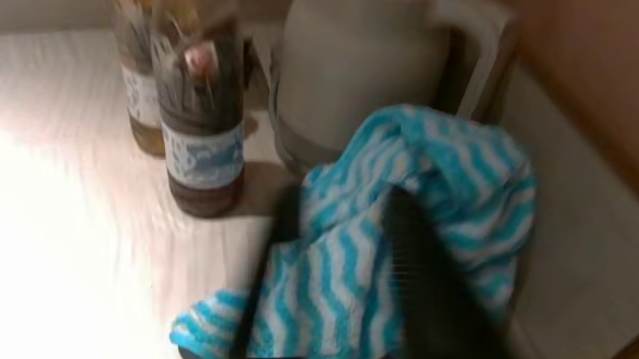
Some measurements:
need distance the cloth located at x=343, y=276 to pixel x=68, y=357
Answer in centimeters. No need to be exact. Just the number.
20

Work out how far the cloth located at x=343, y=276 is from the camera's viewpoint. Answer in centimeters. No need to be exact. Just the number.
31

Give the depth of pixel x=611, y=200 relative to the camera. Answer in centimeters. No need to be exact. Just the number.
31

